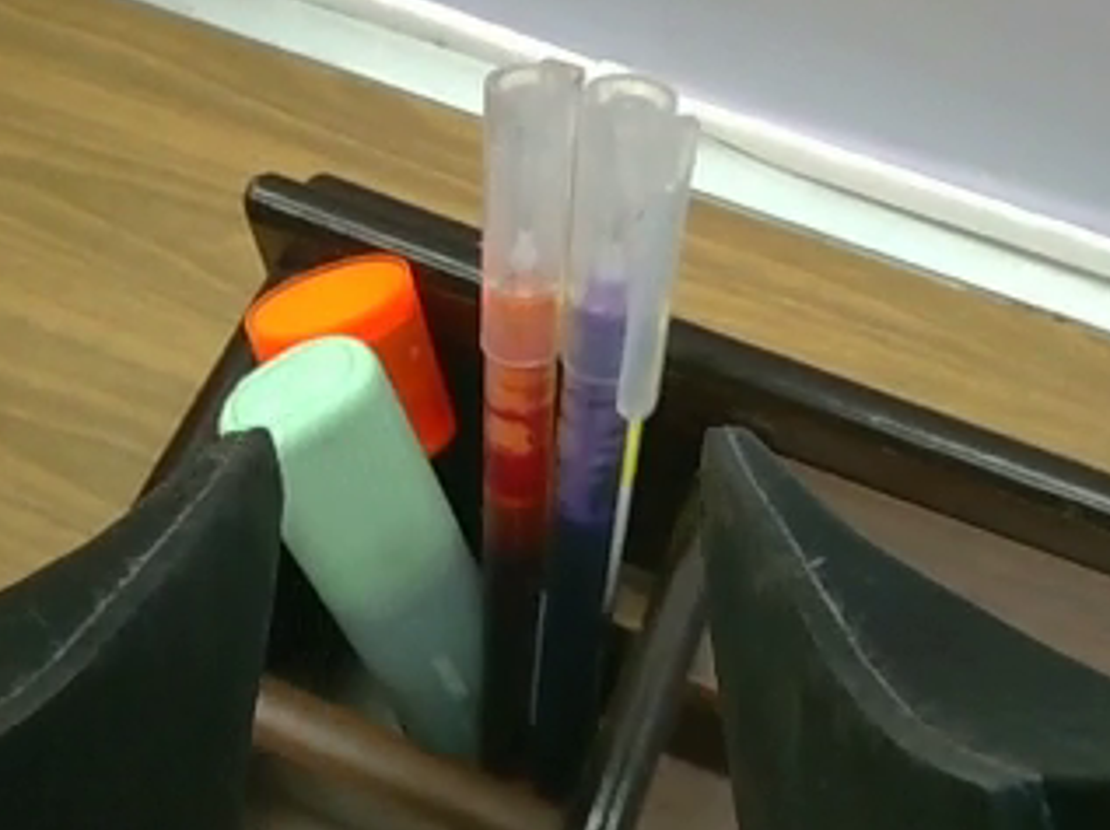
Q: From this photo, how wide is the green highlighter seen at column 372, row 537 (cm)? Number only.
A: 2.2
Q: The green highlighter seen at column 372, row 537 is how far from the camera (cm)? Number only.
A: 19.6
